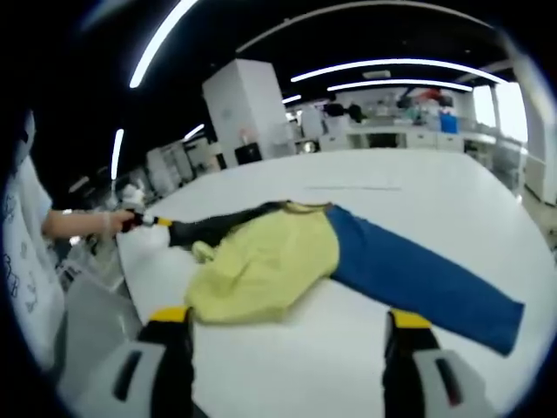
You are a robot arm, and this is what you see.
the blue sleeve @ (418,274) range from camera: 20 cm
the garment @ (270,258) range from camera: 32 cm
the dark collar @ (300,205) range from camera: 47 cm
the point at (346,96) range from camera: 499 cm
the point at (344,138) range from camera: 214 cm
the point at (245,322) range from camera: 22 cm
